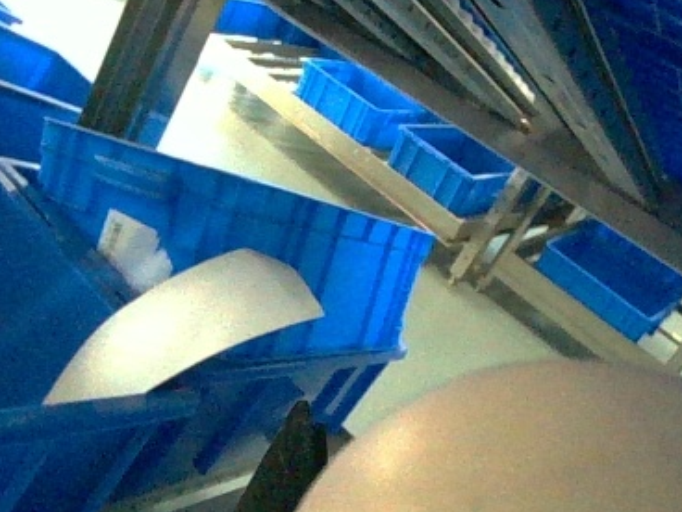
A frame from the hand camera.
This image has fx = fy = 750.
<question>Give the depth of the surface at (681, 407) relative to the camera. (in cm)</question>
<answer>7.5 centimeters.</answer>
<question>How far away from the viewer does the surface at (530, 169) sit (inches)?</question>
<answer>31.5 inches.</answer>
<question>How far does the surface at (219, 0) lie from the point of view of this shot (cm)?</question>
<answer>89.2 centimeters.</answer>
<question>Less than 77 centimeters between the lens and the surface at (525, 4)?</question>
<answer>Yes.</answer>
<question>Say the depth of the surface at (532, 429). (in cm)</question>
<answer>7.4 centimeters.</answer>
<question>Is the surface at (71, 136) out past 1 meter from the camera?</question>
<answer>No.</answer>
